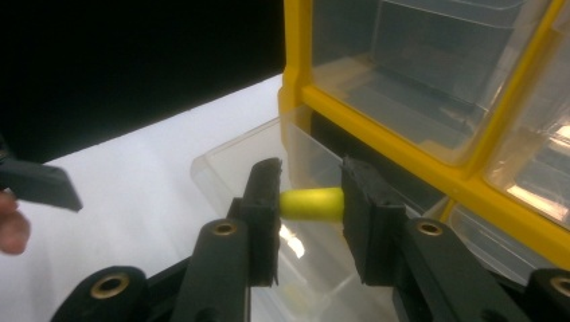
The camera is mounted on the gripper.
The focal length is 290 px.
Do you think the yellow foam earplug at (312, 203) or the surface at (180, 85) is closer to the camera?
Between the surface at (180, 85) and the yellow foam earplug at (312, 203), the nearer to the camera turns out to be the yellow foam earplug at (312, 203).
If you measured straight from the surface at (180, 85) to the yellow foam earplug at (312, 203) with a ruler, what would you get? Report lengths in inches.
Measured point to point, the surface at (180, 85) and the yellow foam earplug at (312, 203) are 15 inches apart.
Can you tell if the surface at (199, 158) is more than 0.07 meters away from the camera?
yes
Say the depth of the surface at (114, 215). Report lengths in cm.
The distance from the camera to the surface at (114, 215) is 29 centimeters.
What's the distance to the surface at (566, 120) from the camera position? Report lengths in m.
The camera sees the surface at (566, 120) at a depth of 0.11 meters.
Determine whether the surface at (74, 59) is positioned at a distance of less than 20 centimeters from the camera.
no
